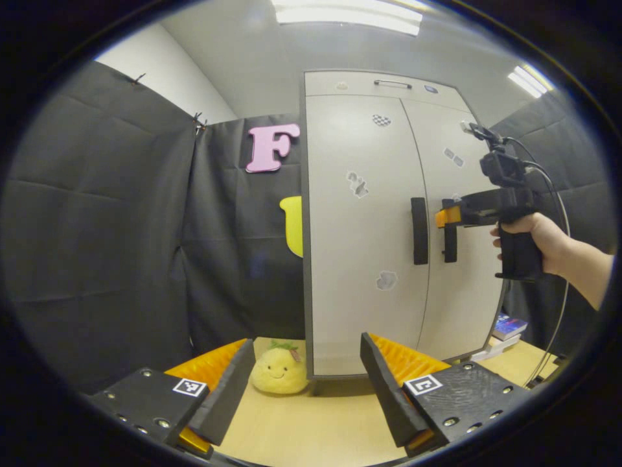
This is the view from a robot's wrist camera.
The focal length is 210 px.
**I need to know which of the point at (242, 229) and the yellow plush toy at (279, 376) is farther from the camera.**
the point at (242, 229)

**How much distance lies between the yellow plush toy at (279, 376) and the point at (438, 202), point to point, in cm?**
approx. 63.6 centimetres

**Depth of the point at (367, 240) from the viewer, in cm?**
approx. 40.8 centimetres

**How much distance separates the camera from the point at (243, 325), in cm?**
approx. 92.1 centimetres

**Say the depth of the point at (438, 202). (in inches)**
approx. 15.3 inches

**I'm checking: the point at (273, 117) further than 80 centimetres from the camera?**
yes

